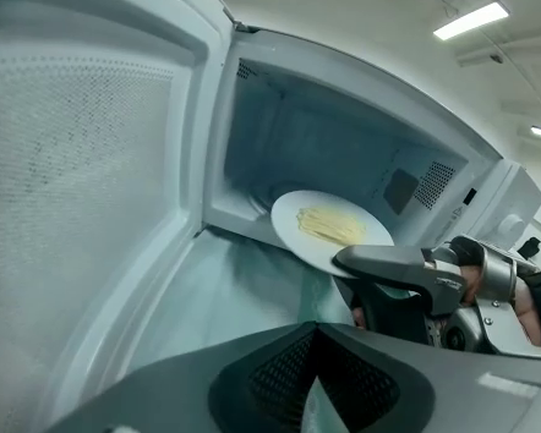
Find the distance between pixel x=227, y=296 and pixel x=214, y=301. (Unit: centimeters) 1.5
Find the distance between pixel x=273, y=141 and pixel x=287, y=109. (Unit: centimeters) 8.0
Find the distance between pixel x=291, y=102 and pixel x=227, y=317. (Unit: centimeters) 43.2
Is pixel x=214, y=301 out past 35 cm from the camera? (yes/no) No
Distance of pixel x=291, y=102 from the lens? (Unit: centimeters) 39.1
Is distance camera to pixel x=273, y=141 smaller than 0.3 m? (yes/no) No
